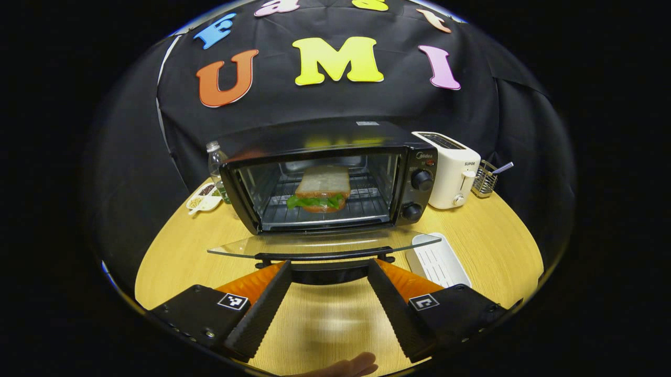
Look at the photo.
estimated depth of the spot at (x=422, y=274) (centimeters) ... 19
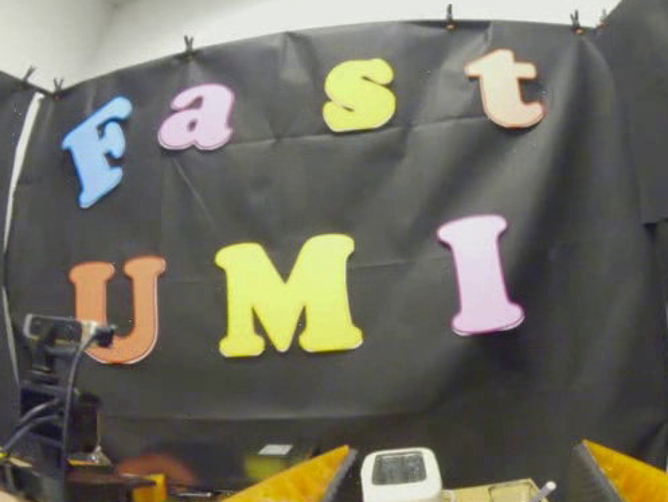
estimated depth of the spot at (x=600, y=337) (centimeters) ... 83
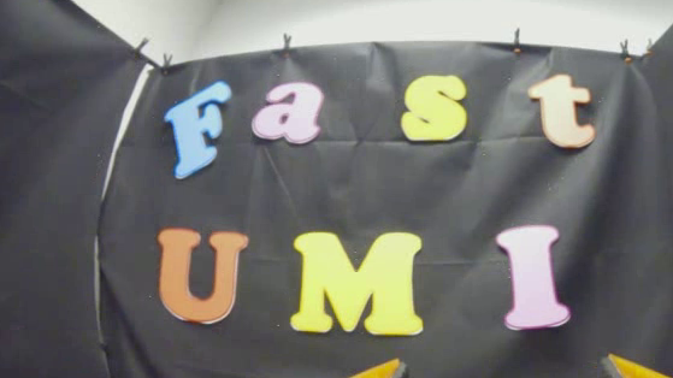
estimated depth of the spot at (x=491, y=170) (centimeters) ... 103
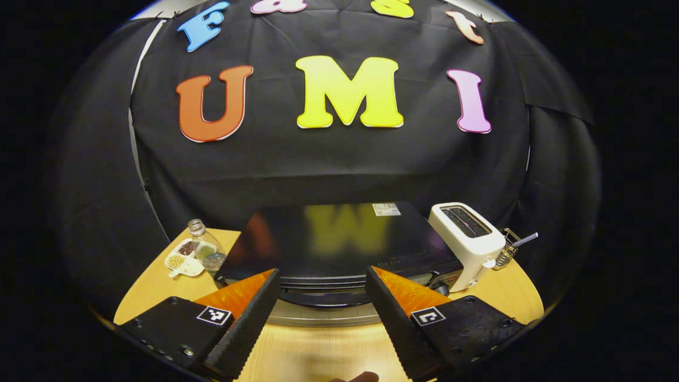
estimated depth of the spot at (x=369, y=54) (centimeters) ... 46
